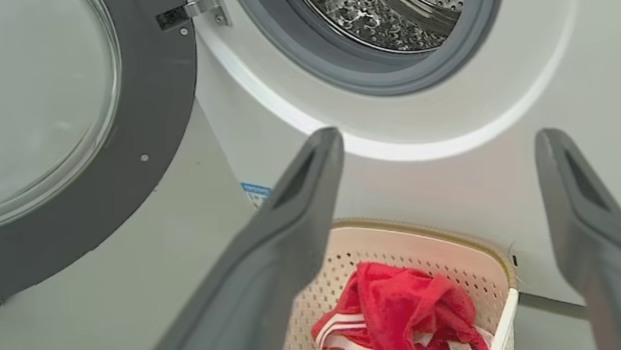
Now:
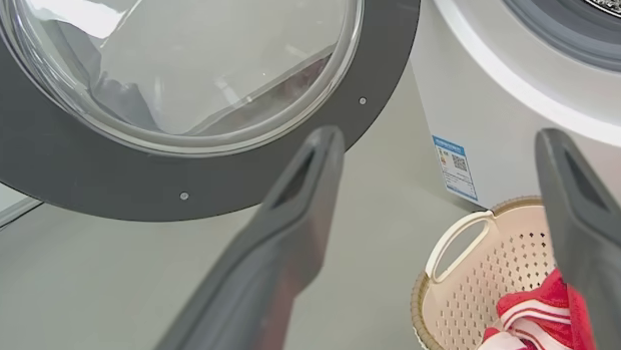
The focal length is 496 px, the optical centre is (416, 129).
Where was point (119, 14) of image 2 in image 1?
out of view
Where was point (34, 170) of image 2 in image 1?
out of view
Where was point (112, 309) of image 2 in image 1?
out of view
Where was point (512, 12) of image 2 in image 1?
[284, 54]
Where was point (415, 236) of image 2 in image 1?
hidden
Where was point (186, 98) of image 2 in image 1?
out of view
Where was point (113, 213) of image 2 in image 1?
out of view
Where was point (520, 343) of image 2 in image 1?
out of view
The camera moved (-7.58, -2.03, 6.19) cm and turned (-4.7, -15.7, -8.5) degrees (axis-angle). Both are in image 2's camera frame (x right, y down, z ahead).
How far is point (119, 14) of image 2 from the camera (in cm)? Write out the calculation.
In image 1: out of view, so can't triangulate
Depth by eye ≈ 37.4 cm
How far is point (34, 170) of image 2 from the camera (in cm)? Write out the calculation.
In image 1: out of view, so can't triangulate
Depth by eye ≈ 39.4 cm
